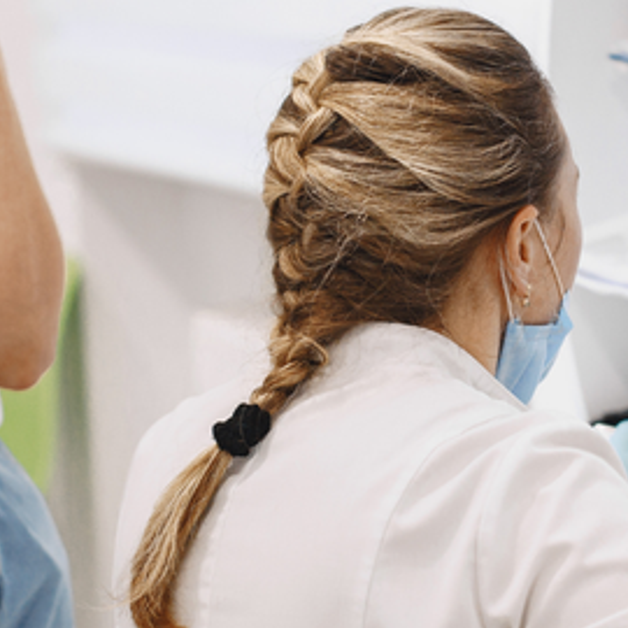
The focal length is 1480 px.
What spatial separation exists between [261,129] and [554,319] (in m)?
1.15

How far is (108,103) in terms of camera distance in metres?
2.52

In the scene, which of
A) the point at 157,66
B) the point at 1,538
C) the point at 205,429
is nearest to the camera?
the point at 205,429

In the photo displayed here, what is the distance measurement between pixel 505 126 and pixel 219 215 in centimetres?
152

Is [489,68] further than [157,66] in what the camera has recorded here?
No

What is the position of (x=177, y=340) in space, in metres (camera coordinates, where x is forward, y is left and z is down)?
(2.58, 0.23, 0.04)

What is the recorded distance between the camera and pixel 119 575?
1053 millimetres

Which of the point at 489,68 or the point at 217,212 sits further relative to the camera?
the point at 217,212

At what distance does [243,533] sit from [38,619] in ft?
1.93

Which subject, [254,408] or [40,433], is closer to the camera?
[254,408]

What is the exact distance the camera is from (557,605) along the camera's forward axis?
855mm

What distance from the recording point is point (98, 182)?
2599 mm

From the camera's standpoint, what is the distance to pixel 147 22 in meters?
2.44

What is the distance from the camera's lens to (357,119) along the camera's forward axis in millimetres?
965

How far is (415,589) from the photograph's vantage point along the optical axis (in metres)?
0.89

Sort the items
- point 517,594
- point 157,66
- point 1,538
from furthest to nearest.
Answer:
1. point 157,66
2. point 1,538
3. point 517,594

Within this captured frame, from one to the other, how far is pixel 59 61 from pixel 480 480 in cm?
191

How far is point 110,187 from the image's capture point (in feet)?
8.51

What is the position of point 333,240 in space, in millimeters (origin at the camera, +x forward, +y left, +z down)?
(992, -13, -49)

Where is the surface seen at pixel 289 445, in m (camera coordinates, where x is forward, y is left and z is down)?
(0.96, 0.02, 0.08)

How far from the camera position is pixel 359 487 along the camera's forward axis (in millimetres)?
914

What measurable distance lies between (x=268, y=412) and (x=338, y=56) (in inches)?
9.6

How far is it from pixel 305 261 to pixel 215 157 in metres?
1.31
